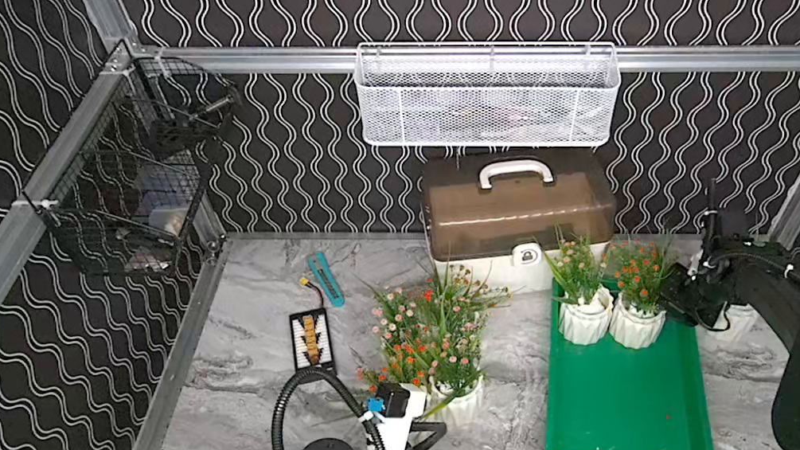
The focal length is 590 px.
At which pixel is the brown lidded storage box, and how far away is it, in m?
(499, 213), 0.968 m
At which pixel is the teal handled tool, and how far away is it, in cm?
(335, 291), 112.8 cm
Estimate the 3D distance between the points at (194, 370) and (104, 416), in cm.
15.5
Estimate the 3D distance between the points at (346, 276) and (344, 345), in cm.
16.8
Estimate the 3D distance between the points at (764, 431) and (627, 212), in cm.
49.4
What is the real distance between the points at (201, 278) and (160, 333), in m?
0.176
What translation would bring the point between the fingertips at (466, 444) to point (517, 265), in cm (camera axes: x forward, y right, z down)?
29.6, 8.8, -23.4
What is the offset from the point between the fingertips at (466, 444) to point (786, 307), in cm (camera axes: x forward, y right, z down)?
-7.4, 35.0, -16.7
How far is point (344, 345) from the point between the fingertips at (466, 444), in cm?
41.0
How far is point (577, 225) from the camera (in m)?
1.098
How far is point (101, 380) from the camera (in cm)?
89.5
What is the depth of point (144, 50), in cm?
92.9
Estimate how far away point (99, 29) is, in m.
0.887
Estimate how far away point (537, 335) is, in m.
1.073
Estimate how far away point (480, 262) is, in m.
1.002
